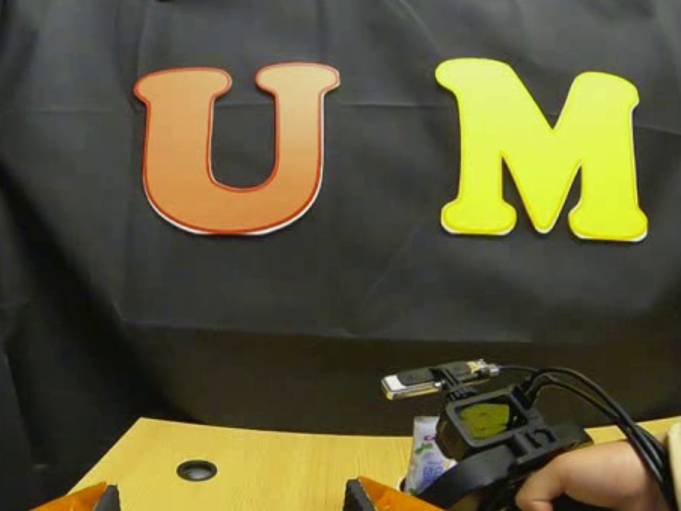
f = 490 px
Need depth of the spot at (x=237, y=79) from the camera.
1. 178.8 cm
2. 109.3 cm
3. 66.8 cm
3. 66.8 cm

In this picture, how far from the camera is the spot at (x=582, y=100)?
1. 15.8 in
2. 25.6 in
2. 25.6 in

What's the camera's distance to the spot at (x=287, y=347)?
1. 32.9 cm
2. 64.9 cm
2. 64.9 cm

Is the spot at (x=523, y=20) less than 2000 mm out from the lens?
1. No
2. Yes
2. Yes

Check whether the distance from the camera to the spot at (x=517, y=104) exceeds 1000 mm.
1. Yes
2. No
2. No

